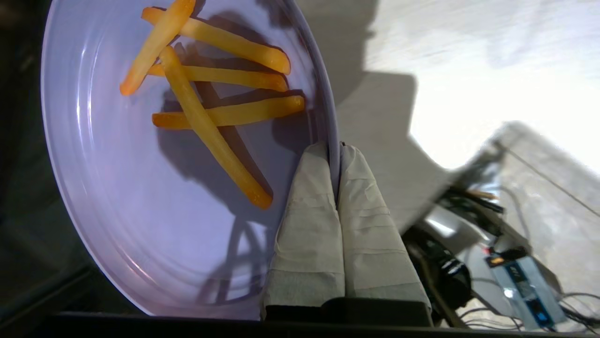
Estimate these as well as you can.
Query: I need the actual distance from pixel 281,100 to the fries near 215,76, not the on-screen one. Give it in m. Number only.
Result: 0.042
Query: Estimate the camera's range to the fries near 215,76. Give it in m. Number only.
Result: 0.164
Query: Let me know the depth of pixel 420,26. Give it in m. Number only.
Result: 0.207
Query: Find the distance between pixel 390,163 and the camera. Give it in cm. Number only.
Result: 23.8
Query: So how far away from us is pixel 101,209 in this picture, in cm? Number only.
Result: 20.2
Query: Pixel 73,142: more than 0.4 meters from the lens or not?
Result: Nope.
